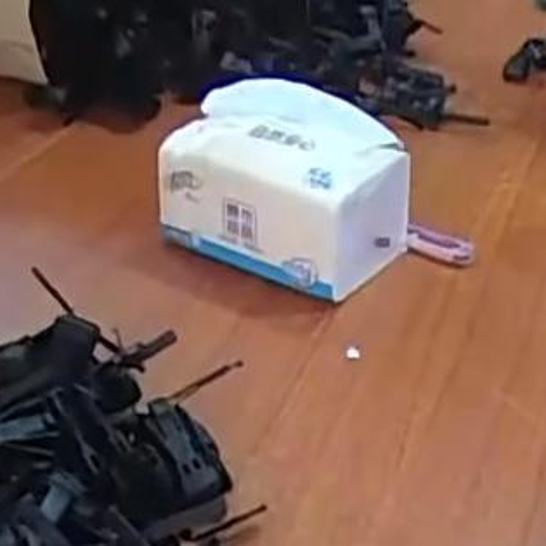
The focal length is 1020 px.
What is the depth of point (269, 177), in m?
0.59
